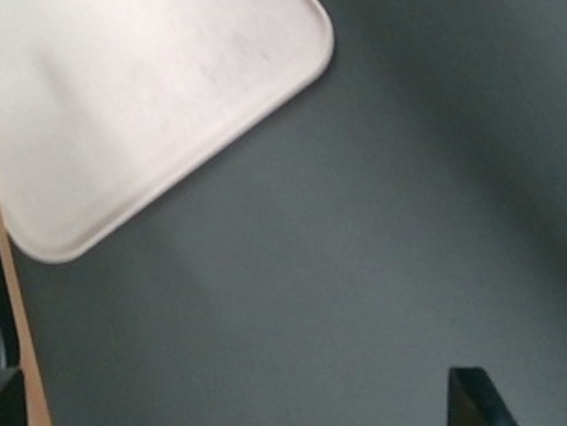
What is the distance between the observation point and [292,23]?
488 mm

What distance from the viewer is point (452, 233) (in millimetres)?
503

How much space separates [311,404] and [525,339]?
0.511ft

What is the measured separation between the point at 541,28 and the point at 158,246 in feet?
1.006

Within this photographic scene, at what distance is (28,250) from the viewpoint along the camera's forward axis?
51.2cm

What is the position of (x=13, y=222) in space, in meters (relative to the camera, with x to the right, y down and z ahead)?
(-0.192, 0.006, 0.510)

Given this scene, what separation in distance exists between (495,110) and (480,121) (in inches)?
0.50

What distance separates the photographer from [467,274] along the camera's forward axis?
0.506m

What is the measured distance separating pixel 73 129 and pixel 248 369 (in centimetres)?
20.9

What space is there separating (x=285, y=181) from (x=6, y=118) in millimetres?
203

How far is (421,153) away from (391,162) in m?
0.022

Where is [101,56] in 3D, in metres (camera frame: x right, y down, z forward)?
(-0.128, -0.110, 0.494)

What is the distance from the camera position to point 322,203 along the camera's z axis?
503 millimetres

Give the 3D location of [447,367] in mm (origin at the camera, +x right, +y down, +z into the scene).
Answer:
(114, 106, 514)

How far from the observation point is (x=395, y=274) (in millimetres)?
508

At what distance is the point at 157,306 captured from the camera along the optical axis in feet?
1.690

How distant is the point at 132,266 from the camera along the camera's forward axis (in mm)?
512

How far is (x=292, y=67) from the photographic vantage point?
49.2 cm
